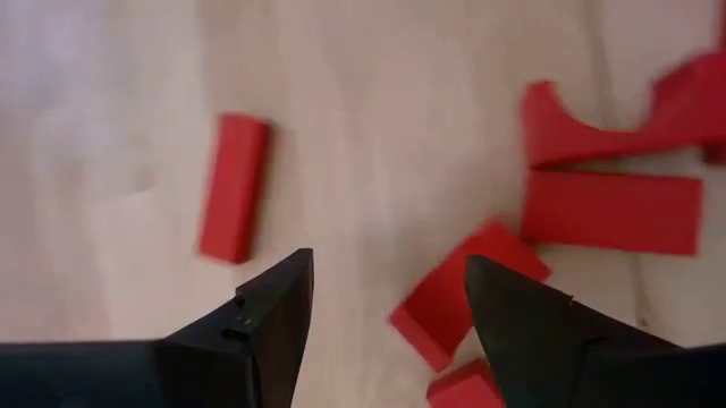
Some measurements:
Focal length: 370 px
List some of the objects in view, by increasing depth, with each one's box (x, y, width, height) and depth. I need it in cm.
- red arch block: [521, 54, 205, 114]; 12.1 cm
- red rectangular block: [521, 171, 181, 84]; 13.7 cm
- red rectangular block: [390, 220, 160, 152]; 15.0 cm
- red rectangular block: [199, 113, 71, 150]; 18.5 cm

